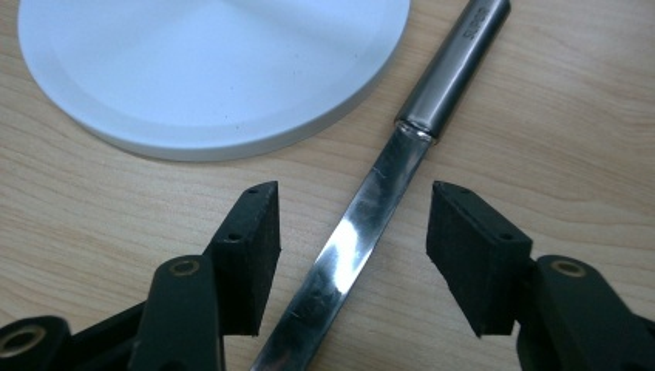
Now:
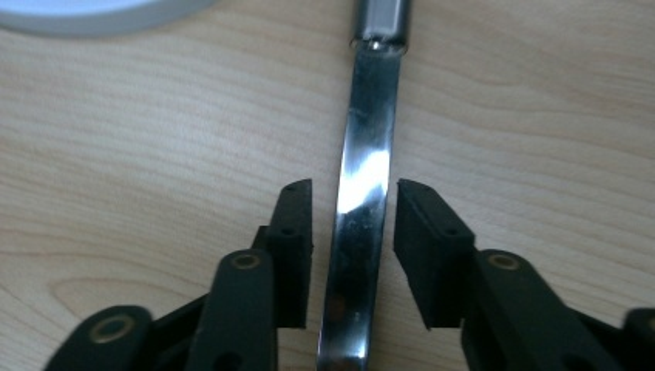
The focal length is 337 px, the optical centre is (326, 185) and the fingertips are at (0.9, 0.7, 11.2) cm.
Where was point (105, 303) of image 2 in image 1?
out of view
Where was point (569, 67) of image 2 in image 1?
[636, 184]
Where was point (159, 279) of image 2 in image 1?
out of view
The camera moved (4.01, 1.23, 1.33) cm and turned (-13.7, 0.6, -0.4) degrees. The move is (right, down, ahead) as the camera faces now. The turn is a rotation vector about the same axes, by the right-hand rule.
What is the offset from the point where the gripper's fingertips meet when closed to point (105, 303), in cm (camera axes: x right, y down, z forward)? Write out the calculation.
Match in image 1: out of view, so can't triangulate
Depth ~ 11.9 cm
Right of the camera = (x - centre x) * depth / focal length = (105 - 326) * 11.9 / 337 = -7.8 cm
Down from the camera = (y - centre y) * depth / focal length = (303 - 185) * 11.9 / 337 = 4.2 cm
Offset = (right, down, depth) - fingertips = (-7.8, 4.2, 11.9) - (0.9, 0.7, 11.2) = (-8.7, 3.5, 0.7) cm
If I closed now, would that point be between the fingertips? no
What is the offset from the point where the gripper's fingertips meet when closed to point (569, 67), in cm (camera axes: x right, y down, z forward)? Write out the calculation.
Match in image 1: (636, 184)
Lens distortion: small
Corrected for the turn = (636, 184) rotated by (13.7, -0.6, 0.4) degrees = (639, 104)
Parallax in x = 639 - 569 = 70 px
Pixels from centre = 639 - 326 = 313 px
Depth = (focal length * move right - pixels from centre * move ahead) / parallax = (337 * 4.01 - 313 * 1.33) / 70 = (1351.37 - 416.29) / 70 = 935.08 / 70 = 13.4 cm
Right of the camera = (x - centre x) * depth / focal length = (569 - 326) * 13.4 / 337 = 9.7 cm
Down from the camera = (y - centre y) * depth / focal length = (67 - 185) * 13.4 / 337 = -4.7 cm
Offset = (right, down, depth) - fingertips = (9.7, -4.7, 13.4) - (0.9, 0.7, 11.2) = (8.8, -5.4, 2.2) cm
If I closed now, would that point be between the fingertips? no
